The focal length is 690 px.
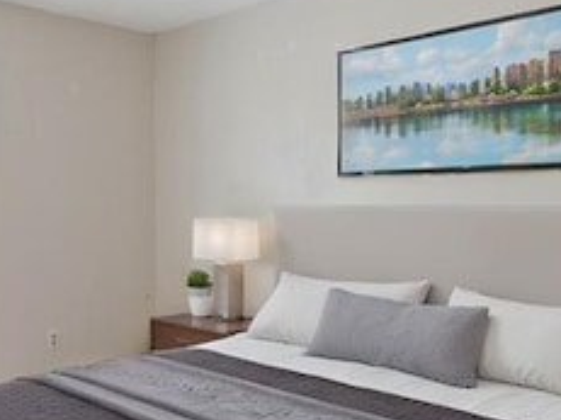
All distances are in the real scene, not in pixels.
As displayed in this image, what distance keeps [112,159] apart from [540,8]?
2736mm

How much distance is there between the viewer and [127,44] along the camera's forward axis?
4878mm

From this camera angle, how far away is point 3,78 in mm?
4070

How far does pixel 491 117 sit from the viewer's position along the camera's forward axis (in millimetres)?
3565

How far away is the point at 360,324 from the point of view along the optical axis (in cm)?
326

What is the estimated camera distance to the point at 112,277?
475cm

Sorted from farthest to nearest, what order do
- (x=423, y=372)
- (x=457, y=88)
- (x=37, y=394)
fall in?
1. (x=457, y=88)
2. (x=423, y=372)
3. (x=37, y=394)

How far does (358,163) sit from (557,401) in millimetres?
1618

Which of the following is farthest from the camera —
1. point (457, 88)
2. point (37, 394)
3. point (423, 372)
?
point (457, 88)

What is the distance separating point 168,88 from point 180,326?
71.1 inches

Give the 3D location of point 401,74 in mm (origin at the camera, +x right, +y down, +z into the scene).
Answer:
(595, -715, 3819)

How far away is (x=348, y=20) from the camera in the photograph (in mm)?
4033

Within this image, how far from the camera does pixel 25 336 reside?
4.20 metres

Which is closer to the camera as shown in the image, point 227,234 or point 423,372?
point 423,372

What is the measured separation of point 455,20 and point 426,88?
1.15 feet

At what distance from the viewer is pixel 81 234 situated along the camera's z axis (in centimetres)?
453

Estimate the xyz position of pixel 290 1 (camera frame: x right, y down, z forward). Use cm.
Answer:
(2, -127, 429)

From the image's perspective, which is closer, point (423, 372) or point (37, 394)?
point (37, 394)

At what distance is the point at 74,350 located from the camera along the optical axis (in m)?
4.50

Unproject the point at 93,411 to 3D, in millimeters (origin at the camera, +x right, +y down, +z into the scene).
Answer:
(-662, 707, 2333)

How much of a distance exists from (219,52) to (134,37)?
0.74 meters

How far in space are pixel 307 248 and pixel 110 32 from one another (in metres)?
2.12
